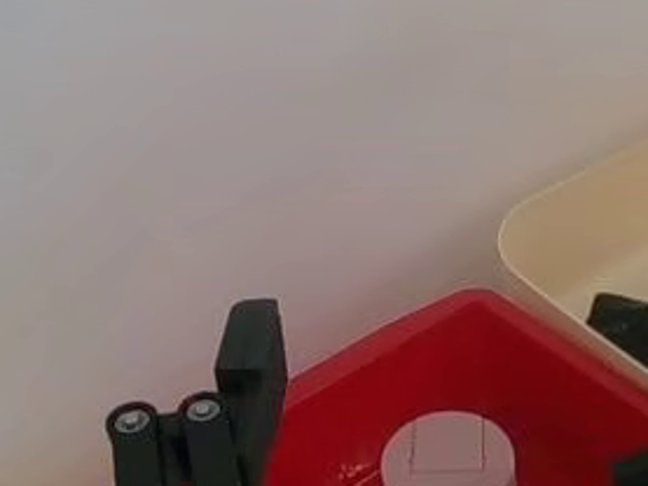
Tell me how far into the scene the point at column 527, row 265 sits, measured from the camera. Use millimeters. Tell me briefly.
502 mm from the camera.

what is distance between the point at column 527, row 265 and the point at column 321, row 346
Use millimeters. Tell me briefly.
Just about 124 mm.

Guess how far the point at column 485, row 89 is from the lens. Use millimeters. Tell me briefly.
Maybe 467 mm.

